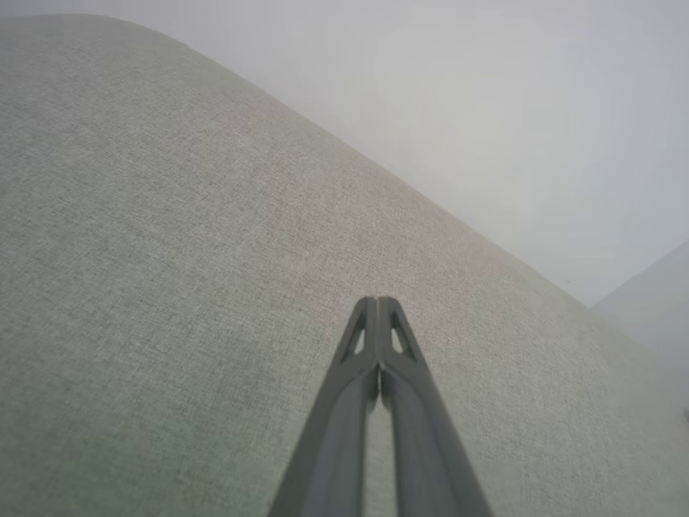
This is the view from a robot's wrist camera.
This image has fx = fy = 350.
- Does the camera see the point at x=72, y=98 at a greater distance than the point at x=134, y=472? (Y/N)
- Y
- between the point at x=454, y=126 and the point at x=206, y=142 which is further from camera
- Of the point at x=454, y=126 and the point at x=206, y=142, the more distant from the viewpoint is the point at x=454, y=126.
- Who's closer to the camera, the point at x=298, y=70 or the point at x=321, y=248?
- Between the point at x=298, y=70 and the point at x=321, y=248, the lens is nearest to the point at x=321, y=248.
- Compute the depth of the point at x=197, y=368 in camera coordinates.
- The picture puts the point at x=197, y=368 at a depth of 0.177 m.
